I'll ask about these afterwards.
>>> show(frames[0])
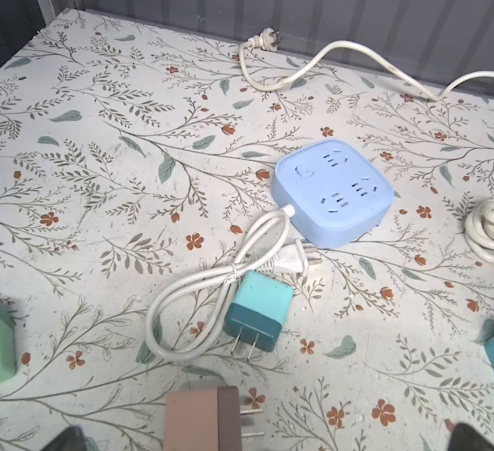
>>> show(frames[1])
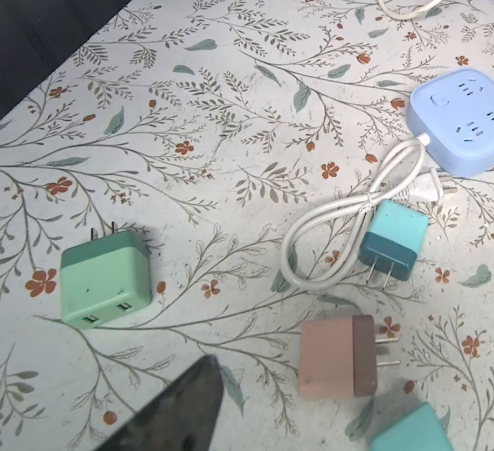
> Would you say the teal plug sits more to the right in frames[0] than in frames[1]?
no
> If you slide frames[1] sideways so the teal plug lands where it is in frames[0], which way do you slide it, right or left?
left
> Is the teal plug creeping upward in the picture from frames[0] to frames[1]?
yes
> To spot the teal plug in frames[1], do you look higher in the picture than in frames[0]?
yes
